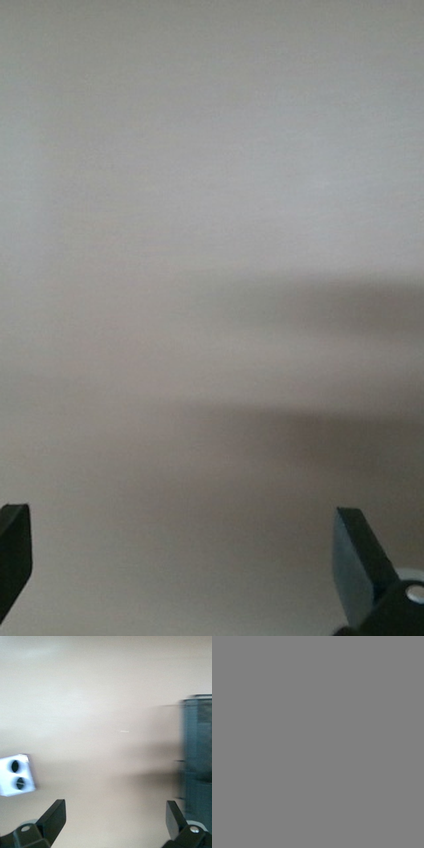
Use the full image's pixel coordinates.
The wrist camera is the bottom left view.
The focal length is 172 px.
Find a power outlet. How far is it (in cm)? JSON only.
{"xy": [12, 775], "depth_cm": 39.5}
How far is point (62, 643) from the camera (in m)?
0.367
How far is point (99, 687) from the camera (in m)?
0.376
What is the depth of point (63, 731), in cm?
38.6
